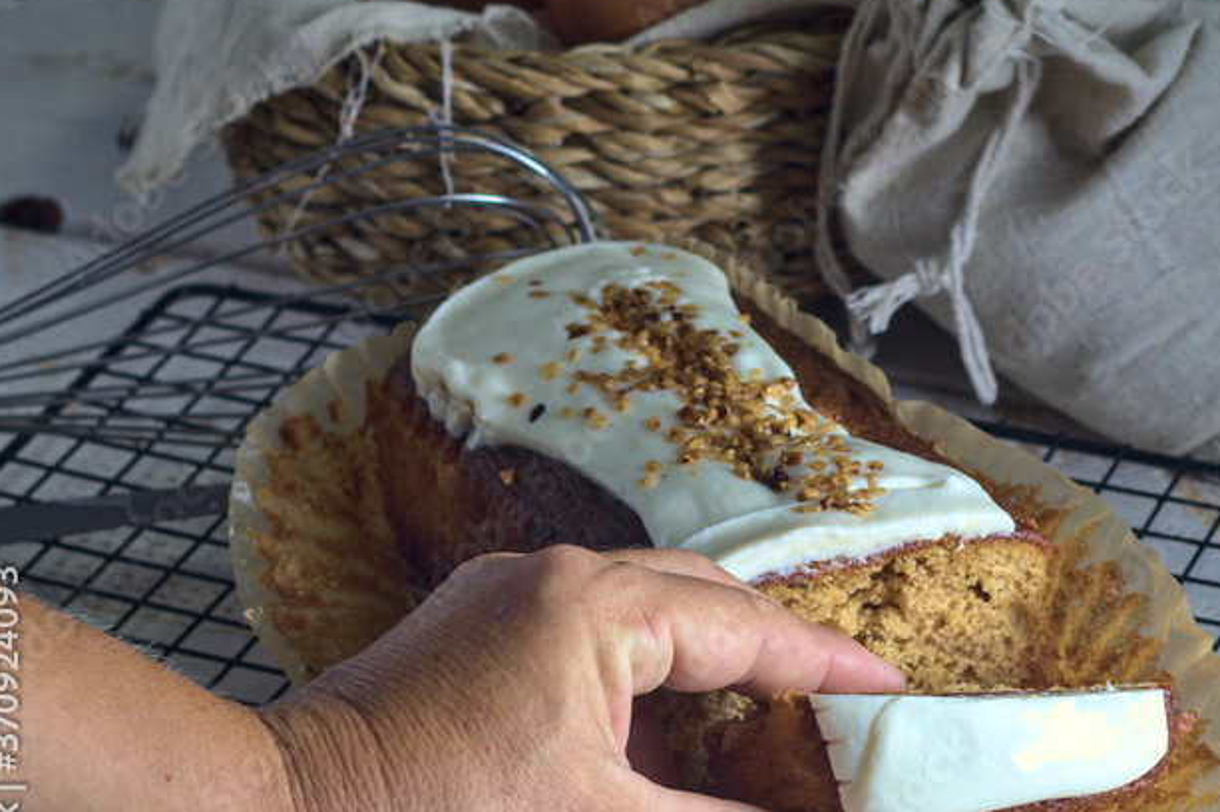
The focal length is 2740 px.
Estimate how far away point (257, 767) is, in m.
0.530
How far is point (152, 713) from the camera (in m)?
0.524
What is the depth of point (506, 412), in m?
0.664
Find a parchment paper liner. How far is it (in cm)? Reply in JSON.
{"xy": [375, 602], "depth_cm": 68.8}
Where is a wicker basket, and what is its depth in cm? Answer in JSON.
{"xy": [588, 130], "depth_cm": 76.2}
